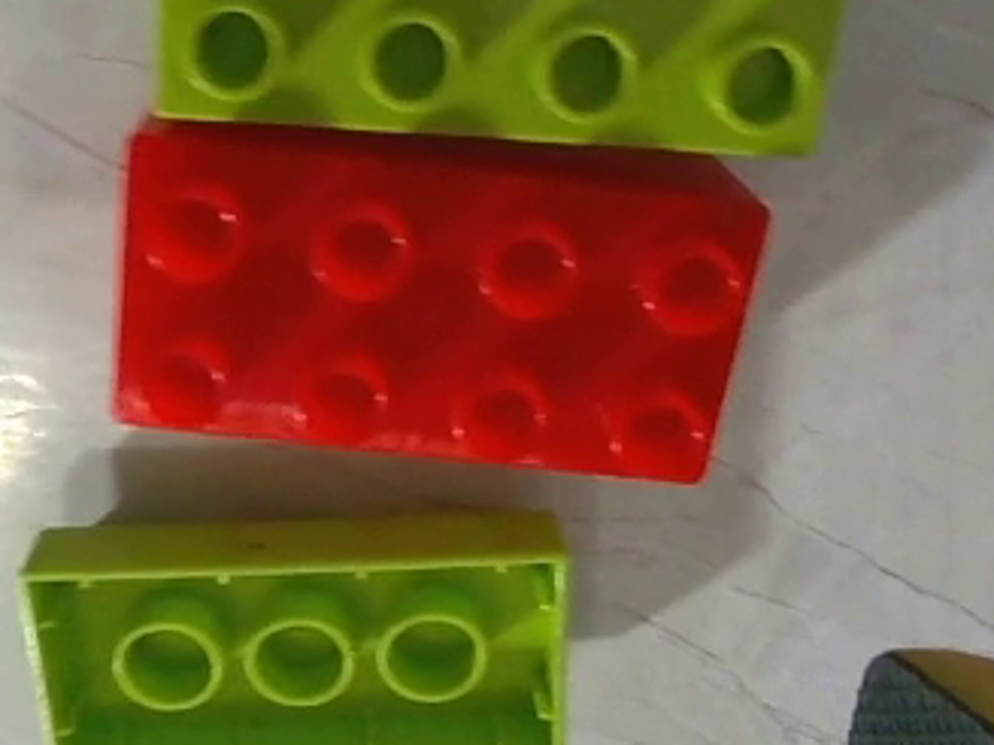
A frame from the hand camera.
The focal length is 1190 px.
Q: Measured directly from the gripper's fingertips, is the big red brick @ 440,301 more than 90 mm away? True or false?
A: false
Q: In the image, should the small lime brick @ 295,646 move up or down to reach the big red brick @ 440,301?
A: up
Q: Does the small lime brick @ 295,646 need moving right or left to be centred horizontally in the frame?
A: right
